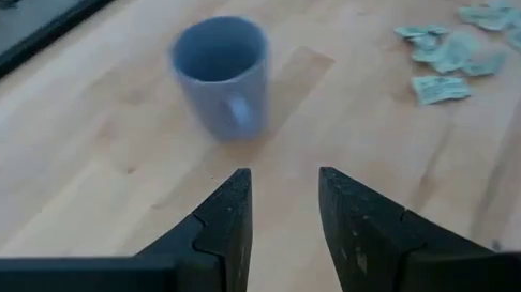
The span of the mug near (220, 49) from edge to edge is 7.5cm.
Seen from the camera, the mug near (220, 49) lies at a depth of 34.0cm.
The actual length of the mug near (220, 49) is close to 11.8cm.
